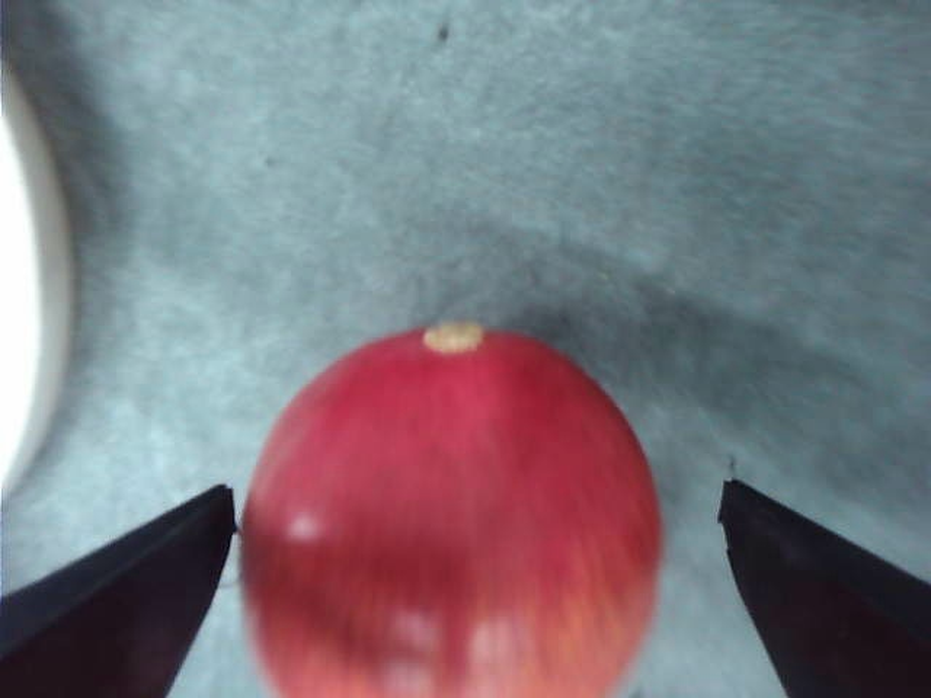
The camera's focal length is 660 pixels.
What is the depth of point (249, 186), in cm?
17.6
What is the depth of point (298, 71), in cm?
16.7
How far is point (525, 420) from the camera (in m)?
0.104
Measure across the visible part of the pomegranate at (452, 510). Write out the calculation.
Real size: about 6.7 cm
Endpoints: (246, 510), (656, 510)
Size in pixels = 656 - 246 = 410 px
